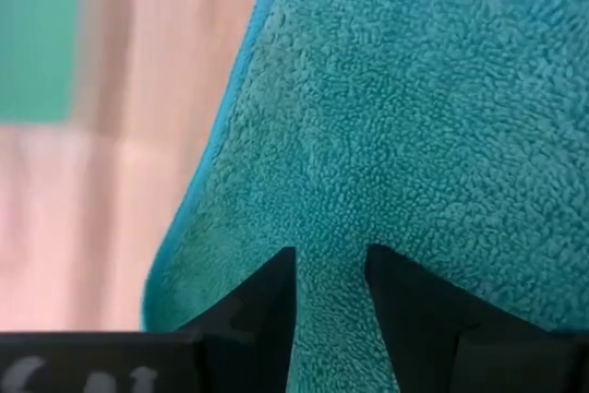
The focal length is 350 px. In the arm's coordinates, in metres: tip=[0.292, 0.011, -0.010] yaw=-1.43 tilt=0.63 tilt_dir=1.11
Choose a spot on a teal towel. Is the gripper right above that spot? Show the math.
Teal towel: at (331, 277)
Going straight down, the gripper lands at: (331, 261)
Offset right in the picture ~ -0.001 m
Offset up in the picture ~ -0.005 m
Picture right, in the arm's axes = (cos(yaw), sin(yaw)) = (cos(-1.43), sin(-1.43)) = (0.140, -0.990)
Picture up, in the arm's axes = (-sin(yaw), cos(yaw)) = (0.990, 0.140)
Move = offset right * picture right + offset up * picture up = -0.001 * (0.140, -0.990) + (-0.005) * (0.990, 0.140) = (-0.005, 0.000) m
Target = tip + move = (0.292, 0.011) + (-0.005, 0.000) = (0.287, 0.011) m
Distance to move = sqrt((-0.005)**2 + 0.000**2) = 0.005 m
Lined up (within 0.02 m)? 0.005 < 0.02, so yes
